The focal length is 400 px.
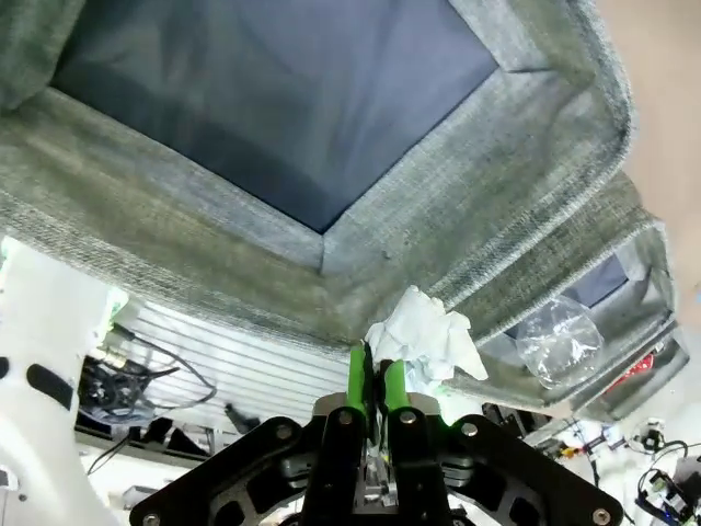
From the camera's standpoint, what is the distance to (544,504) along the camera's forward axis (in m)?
0.07

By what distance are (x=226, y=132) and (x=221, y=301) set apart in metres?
0.10

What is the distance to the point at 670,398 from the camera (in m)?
2.36

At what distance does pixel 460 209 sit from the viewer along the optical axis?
240 mm

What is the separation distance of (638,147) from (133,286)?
0.38 m

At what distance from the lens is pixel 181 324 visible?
0.54 meters

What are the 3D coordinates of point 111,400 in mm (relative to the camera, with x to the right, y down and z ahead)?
(-443, 238, 601)

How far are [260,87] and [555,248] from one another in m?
0.21

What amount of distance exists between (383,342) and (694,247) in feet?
1.79

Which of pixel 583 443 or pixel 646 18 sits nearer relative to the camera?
pixel 646 18

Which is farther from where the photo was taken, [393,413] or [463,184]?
[463,184]

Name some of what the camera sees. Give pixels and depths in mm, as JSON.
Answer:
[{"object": "wad", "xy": [427, 341], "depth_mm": 149}]

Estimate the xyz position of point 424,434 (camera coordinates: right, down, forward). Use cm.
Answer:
(1.9, 4.4, 9.8)

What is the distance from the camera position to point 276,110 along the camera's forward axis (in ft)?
0.67

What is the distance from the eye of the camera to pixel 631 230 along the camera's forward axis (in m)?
0.21

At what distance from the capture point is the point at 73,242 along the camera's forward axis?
15.1 centimetres

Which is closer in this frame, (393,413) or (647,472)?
(393,413)

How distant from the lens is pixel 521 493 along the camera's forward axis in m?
0.08
